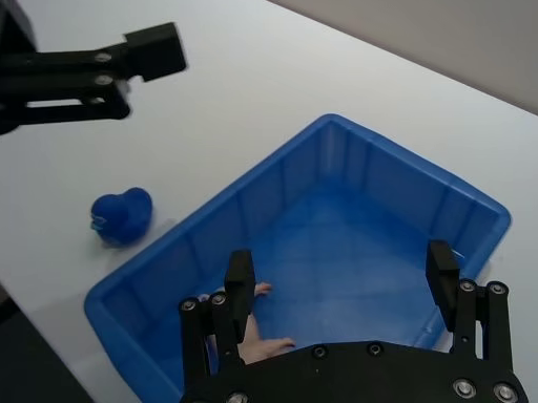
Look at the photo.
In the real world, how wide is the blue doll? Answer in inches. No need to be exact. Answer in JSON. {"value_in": 2}
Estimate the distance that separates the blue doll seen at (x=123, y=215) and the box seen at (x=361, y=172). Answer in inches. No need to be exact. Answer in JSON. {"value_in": 8}
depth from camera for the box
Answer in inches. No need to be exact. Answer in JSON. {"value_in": 15}
